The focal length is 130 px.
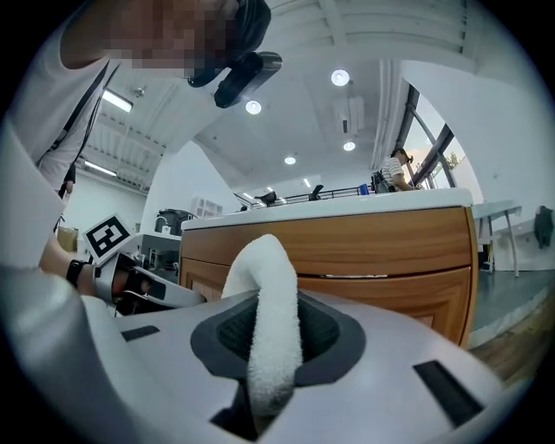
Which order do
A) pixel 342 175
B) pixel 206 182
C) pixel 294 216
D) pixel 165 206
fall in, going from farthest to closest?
pixel 342 175
pixel 206 182
pixel 165 206
pixel 294 216

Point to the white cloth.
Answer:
[265, 278]

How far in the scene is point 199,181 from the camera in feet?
12.212

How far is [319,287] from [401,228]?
0.116 m

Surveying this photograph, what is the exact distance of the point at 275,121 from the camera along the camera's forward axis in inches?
164.04

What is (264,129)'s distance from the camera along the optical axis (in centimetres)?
448.6

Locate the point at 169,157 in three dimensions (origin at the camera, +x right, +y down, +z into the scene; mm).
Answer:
(-2785, -1658, 2506)

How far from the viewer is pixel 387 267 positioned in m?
0.115

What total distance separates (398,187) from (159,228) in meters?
3.592

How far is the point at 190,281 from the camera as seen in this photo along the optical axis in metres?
0.255

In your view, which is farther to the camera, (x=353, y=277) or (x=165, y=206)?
(x=165, y=206)

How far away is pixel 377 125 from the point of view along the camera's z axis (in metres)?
3.564

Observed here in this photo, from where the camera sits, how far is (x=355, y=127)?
4111 millimetres

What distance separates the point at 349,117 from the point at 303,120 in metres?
1.710

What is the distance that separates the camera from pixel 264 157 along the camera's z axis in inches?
232.92

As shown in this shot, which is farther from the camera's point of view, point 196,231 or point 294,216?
point 196,231

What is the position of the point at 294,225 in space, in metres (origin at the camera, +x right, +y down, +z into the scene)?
(0.019, 0.004, 0.174)

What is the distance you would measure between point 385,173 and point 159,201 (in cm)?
407.9
